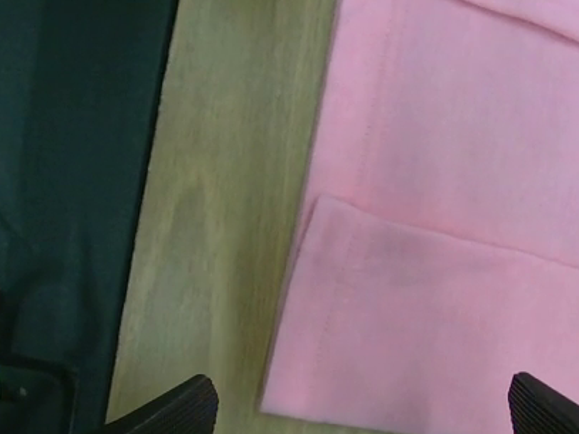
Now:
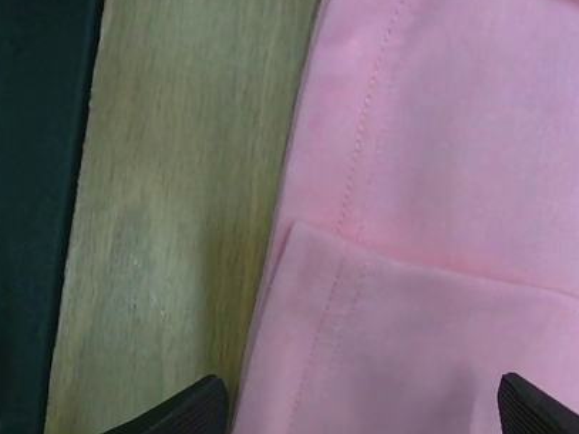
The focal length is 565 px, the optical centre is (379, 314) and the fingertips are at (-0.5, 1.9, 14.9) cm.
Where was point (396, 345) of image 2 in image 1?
[399, 294]
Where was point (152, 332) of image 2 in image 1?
[204, 289]
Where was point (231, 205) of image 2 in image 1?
[267, 187]
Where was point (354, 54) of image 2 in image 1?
[362, 66]
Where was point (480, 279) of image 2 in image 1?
[467, 242]
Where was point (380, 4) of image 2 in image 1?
[381, 28]
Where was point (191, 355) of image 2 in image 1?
[234, 307]
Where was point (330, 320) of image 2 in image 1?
[346, 274]
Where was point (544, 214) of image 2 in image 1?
[515, 190]
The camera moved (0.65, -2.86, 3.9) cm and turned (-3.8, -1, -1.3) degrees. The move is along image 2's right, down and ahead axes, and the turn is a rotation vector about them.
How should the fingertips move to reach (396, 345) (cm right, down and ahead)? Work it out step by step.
Match in image 1: (399, 294)
Lens distortion: small
With the camera's turn undone = (399, 294) rotated by (3.8, 1, 1.3) degrees = (410, 257)
Shift in y = 257 - 345 = -88 px
Pixels from centre = 257 - 314 = -57 px
Depth = (focal length * move down - pixels from centre * move ahead) / shift = (565 * (-2.86) - (-57) * 3.9) / (-88) = (-1615.9 - (-222.3)) / (-88) = -1393.6 / (-88) = 15.8 cm
Right of the camera = (x - centre x) * depth / focal length = (396 - 379) * 15.8 / 565 = 0.5 cm
Down from the camera = (y - centre y) * depth / focal length = (345 - 314) * 15.8 / 565 = 0.9 cm
Offset = (right, down, depth) - fingertips = (0.5, 0.9, 15.8) - (-0.5, 1.9, 14.9) = (1.0, -1.0, 0.9) cm
If I closed now, would that point be between the fingertips? maybe
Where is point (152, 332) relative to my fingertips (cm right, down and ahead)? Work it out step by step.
Match in image 1: (204, 289)
Lens distortion: small
With the camera's turn undone = (204, 289) rotated by (3.8, 1, 1.3) degrees = (215, 248)
Shift in y = 248 - 332 = -84 px
Pixels from centre = 248 - 314 = -66 px
Depth = (focal length * move down - pixels from centre * move ahead) / shift = (565 * (-2.86) - (-66) * 3.9) / (-84) = (-1615.9 - (-257.4)) / (-84) = -1358.5 / (-84) = 16.2 cm
Right of the camera = (x - centre x) * depth / focal length = (152 - 379) * 16.2 / 565 = -6.5 cm
Down from the camera = (y - centre y) * depth / focal length = (332 - 314) * 16.2 / 565 = 0.5 cm
Offset = (right, down, depth) - fingertips = (-6.5, 0.5, 16.2) - (-0.5, 1.9, 14.9) = (-6.0, -1.4, 1.3) cm
If I closed now, would that point be between the fingertips? no
